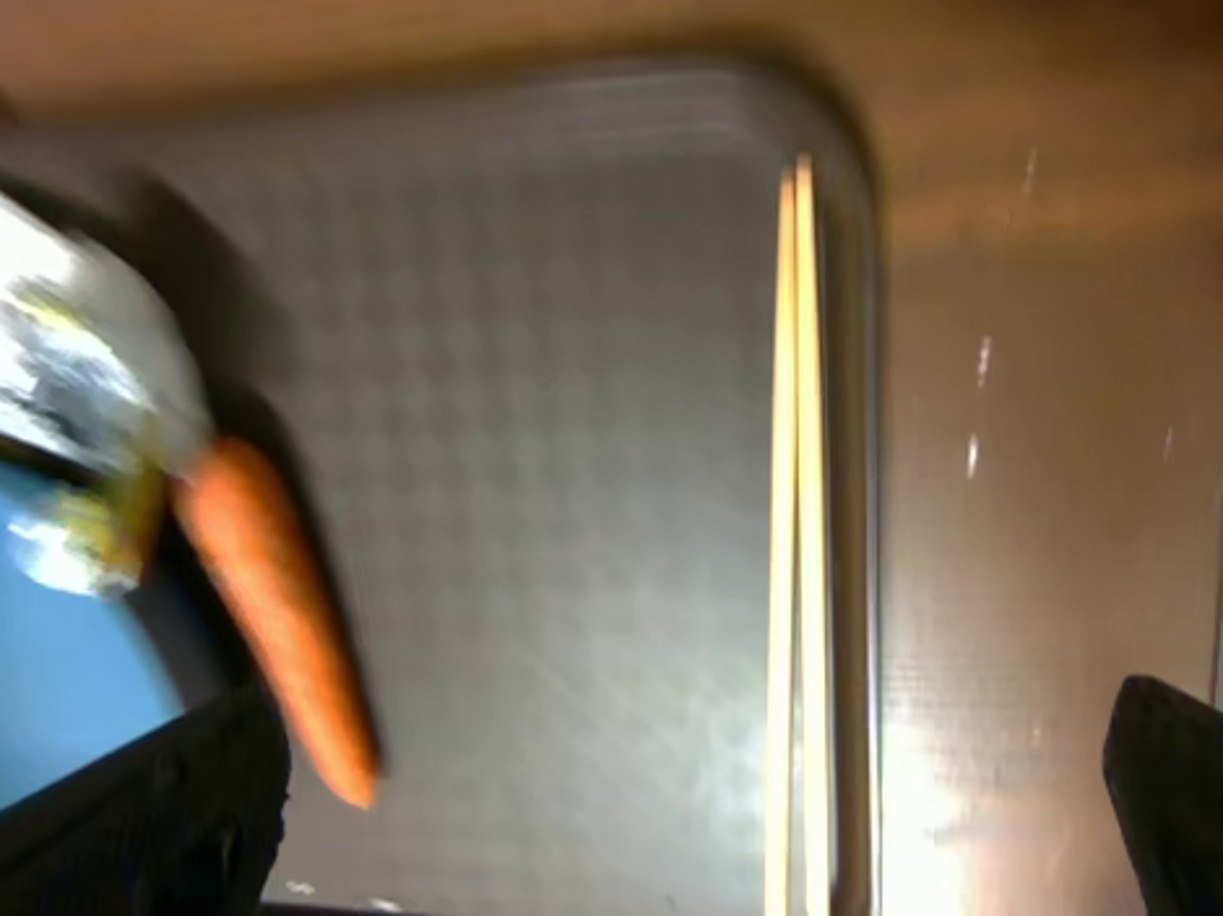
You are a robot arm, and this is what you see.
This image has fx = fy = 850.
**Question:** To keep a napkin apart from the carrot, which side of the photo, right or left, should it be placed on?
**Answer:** right

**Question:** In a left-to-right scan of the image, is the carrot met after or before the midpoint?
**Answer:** before

